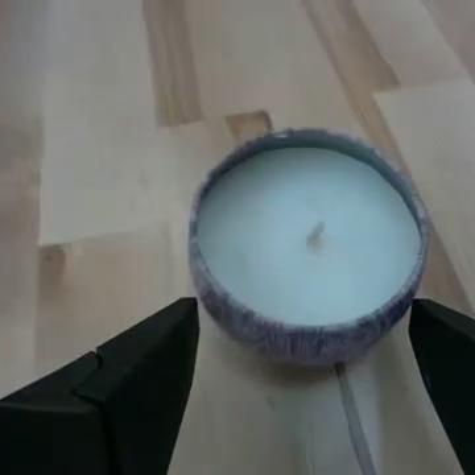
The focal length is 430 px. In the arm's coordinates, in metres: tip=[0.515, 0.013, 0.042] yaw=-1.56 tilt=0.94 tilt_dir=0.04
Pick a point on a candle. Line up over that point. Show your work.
Candle: at (306, 251)
Going straight down, the gripper lands at: (307, 316)
Offset right in the picture ≈ -0.001 m
Offset up in the picture ≈ 0.009 m
Picture right, in the arm's axes = (cos(yaw), sin(yaw)) = (cos(-1.56), sin(-1.56)) = (0.011, -1.000)
Picture up, in the arm's axes = (-sin(yaw), cos(yaw)) = (1.000, 0.011)
Move = offset right * picture right + offset up * picture up = -0.001 * (0.011, -1.000) + 0.009 * (1.000, 0.011) = (0.009, 0.001) m
Goal = tip + move = (0.515, 0.013) + (0.009, 0.001) = (0.524, 0.014) m
Length of the move = sqrt(0.009^2 + 0.001^2) = 0.009 m
Lined up already (within 0.02 m)? 0.009 < 0.02, so yes
